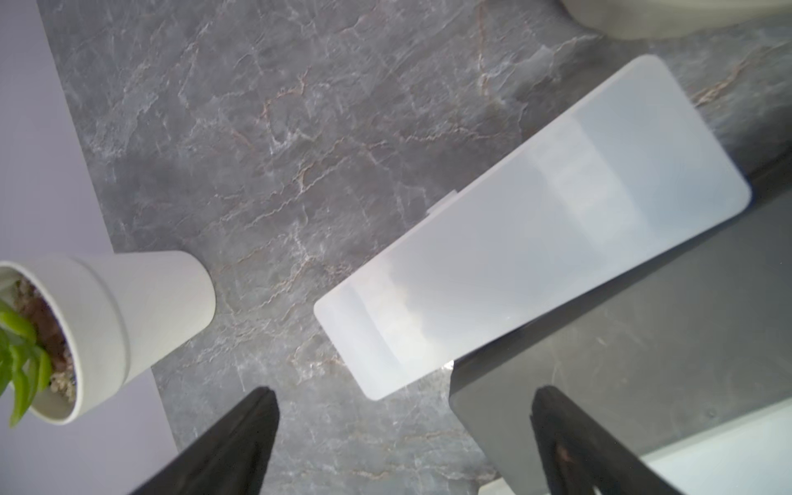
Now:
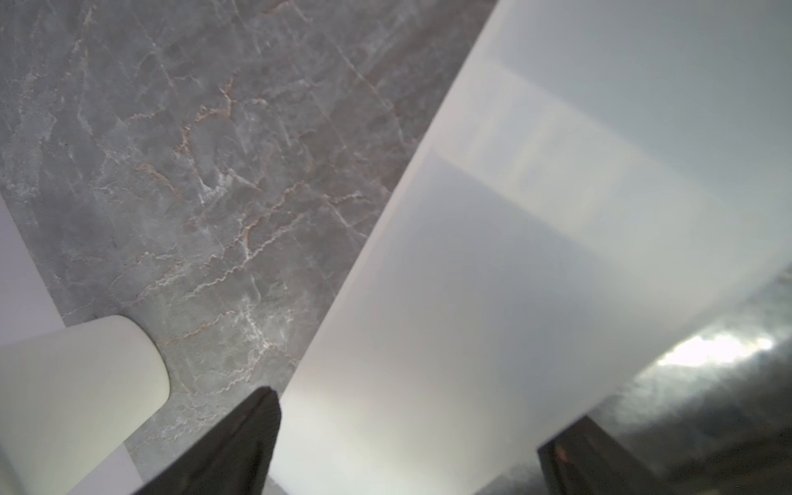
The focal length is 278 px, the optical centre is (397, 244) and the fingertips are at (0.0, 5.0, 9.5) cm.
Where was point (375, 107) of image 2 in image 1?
[398, 89]
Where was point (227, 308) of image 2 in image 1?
[279, 232]
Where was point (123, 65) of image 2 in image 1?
[225, 60]
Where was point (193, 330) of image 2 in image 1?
[246, 255]
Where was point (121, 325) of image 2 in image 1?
[176, 257]
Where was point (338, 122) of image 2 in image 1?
[375, 98]
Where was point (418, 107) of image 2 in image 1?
[424, 89]
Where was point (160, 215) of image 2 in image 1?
[234, 164]
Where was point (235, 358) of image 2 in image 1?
[279, 273]
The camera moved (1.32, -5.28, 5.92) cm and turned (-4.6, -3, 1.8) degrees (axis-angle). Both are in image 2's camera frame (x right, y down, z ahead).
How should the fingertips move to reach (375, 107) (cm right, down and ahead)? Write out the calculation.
In image 1: (398, 89)
Lens distortion: small, but non-square pixels can throw off triangulation
Depth ≈ 9.0 cm
Right of the camera ≈ -0.7 cm
Down from the camera ≈ -4.2 cm
From the fingertips = (right, down, depth) − fingertips = (-0.7, -4.2, 9.0) − (0.0, 5.0, 9.5) = (-0.7, -9.2, -0.5) cm
Between the fingers? no
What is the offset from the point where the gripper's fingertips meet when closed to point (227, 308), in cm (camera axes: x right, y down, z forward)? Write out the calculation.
In image 1: (279, 232)
Lens distortion: small
With the camera's turn undone = (279, 232) rotated by (4.6, 3, -1.8) degrees = (295, 213)
Shift in y = 213 − 308 = -95 px
Pixels from centre = 213 − 244 = -31 px
Depth = (focal length × move down − pixels from centre × move ahead) ÷ shift = (278 × (-5.28) − (-31) × 5.92) ÷ (-95) = (-1467.84 − (-183.52)) ÷ (-95) = -1284.32 ÷ (-95) = 13.5 cm
Right of the camera ≈ -8.2 cm
Down from the camera ≈ 2.9 cm
From the fingertips = (right, down, depth) − fingertips = (-8.2, 2.9, 13.5) − (0.0, 5.0, 9.5) = (-8.2, -2.1, 4.0) cm
Between the fingers? no
